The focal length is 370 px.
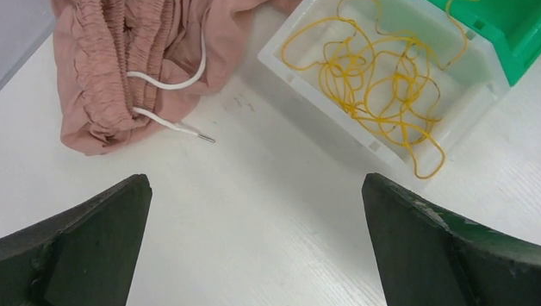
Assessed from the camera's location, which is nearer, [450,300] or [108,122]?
[450,300]

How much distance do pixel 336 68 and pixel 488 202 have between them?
0.189 meters

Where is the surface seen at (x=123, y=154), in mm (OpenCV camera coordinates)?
(-168, 2, 420)

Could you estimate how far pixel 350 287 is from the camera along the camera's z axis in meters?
0.367

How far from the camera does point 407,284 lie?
108mm

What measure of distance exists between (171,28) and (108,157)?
0.542 ft

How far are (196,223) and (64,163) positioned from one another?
0.181 metres

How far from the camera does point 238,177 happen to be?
15.49 inches

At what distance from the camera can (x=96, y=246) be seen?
0.099 m

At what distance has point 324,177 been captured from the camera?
0.377m

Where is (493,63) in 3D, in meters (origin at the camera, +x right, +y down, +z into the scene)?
(0.170, -0.069, 0.284)

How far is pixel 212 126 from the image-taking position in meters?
0.402

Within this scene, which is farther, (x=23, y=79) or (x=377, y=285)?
(x=23, y=79)

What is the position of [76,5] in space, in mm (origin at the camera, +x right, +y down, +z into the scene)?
(-183, -139, 336)

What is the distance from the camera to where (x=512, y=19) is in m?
0.347

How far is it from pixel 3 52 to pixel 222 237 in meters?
0.361

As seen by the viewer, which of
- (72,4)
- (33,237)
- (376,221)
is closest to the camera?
(33,237)

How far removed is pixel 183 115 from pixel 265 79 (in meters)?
0.096

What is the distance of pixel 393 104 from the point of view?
0.363 m

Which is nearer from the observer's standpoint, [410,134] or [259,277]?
[410,134]

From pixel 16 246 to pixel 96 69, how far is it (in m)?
0.306

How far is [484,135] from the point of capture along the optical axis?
350 millimetres

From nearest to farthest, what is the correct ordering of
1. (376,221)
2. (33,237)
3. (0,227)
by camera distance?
(33,237) → (376,221) → (0,227)
